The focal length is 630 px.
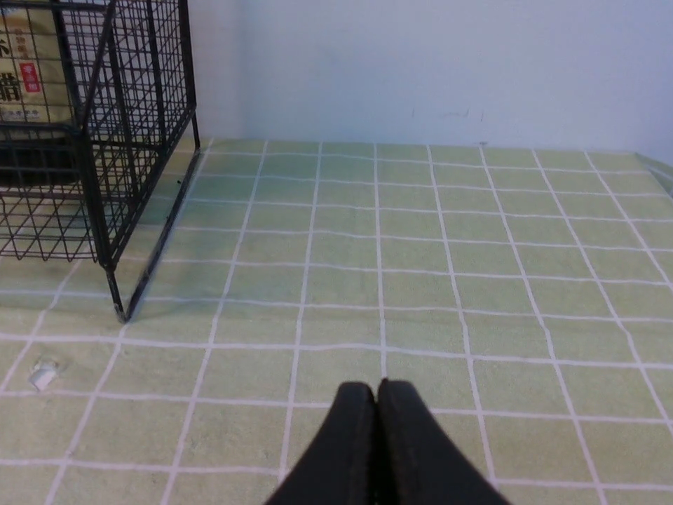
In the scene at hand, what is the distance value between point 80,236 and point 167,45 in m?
0.162

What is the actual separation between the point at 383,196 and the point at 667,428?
0.273m

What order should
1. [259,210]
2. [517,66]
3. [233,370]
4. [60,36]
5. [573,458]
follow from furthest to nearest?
[517,66], [259,210], [60,36], [233,370], [573,458]

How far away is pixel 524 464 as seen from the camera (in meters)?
0.301

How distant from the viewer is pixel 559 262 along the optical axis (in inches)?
17.69

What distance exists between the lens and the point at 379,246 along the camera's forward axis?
1.494ft

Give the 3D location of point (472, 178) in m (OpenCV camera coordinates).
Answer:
(0.119, -0.065, 0.554)

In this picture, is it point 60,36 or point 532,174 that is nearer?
point 60,36

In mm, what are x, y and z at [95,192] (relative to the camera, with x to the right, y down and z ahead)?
(-123, -30, 330)

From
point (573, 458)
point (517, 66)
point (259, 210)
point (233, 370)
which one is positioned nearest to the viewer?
point (573, 458)

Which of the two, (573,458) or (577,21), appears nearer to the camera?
(573,458)

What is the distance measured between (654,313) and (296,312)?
231mm

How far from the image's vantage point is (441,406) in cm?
33.0

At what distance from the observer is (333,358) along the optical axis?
1.171 feet

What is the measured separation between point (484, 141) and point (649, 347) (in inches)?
11.03

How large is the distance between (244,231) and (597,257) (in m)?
0.258

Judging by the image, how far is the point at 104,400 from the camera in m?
0.324

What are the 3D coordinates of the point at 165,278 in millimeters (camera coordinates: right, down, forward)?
(-110, 17, 413)

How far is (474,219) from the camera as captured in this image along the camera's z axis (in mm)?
495

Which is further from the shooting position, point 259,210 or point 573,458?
point 259,210

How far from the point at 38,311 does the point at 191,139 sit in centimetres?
24.8

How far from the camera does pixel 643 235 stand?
48.9 cm

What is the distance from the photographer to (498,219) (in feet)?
1.631
